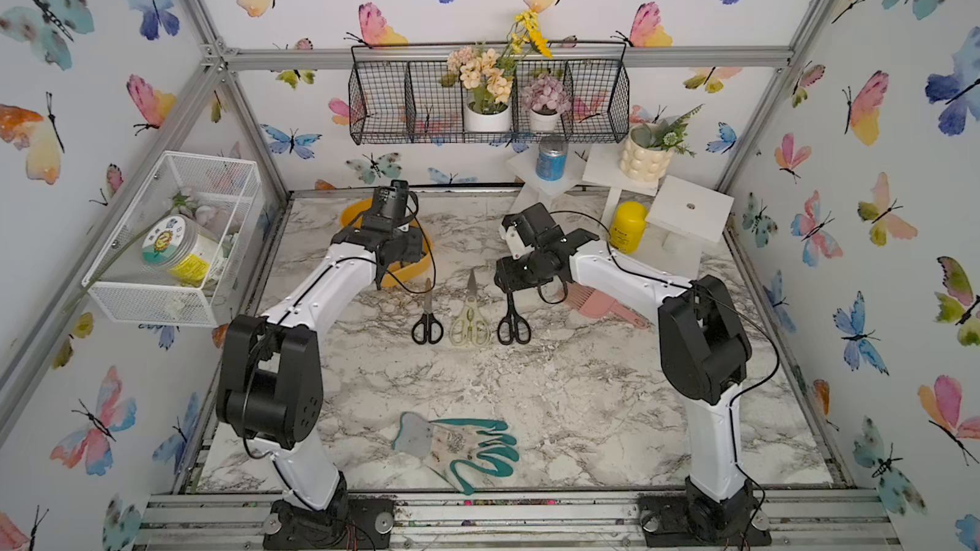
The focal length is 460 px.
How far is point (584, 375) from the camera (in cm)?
92.3
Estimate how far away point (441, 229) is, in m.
1.166
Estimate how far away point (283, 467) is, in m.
0.551
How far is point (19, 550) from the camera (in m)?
0.558
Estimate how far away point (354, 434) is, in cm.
84.7
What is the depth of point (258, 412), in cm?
48.0
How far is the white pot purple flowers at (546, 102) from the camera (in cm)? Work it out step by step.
Physical size ≈ 11.2 cm
Opposite edges: (539, 75), (554, 130)
Apparent size = sqrt((554 - 539)^2 + (130 - 75)^2) = 57 px
Distance from the camera = focal length * physical size / apparent size = 460 * 11.2 / 57 = 90.4 cm
